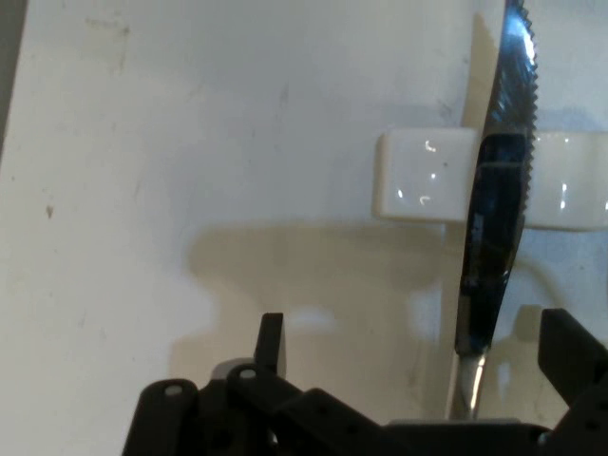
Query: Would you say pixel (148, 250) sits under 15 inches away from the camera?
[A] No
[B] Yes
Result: B
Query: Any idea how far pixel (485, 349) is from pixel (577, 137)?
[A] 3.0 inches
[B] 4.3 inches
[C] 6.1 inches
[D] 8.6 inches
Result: A
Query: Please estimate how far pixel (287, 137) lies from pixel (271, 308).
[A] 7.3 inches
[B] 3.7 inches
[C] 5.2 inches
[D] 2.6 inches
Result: D
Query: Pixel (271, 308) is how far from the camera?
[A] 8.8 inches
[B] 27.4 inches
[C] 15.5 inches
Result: A
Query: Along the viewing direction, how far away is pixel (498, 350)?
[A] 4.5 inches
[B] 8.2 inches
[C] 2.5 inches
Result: B
